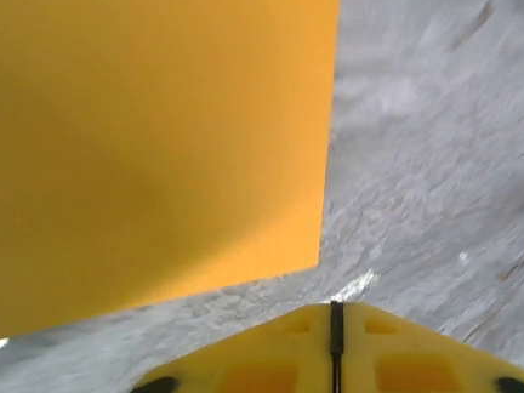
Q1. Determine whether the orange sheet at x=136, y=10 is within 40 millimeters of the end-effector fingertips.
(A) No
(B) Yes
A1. A

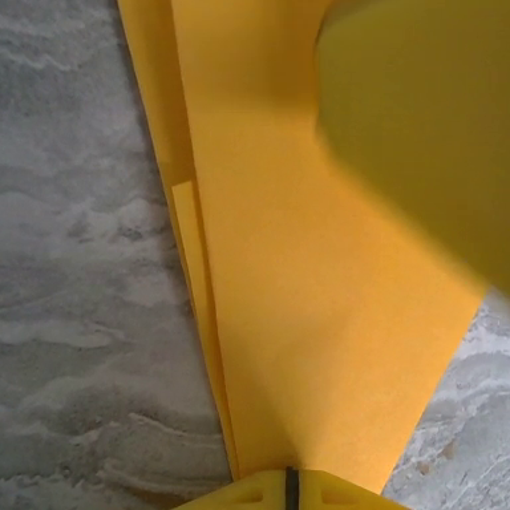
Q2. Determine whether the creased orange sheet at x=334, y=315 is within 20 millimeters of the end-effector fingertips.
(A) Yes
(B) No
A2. B

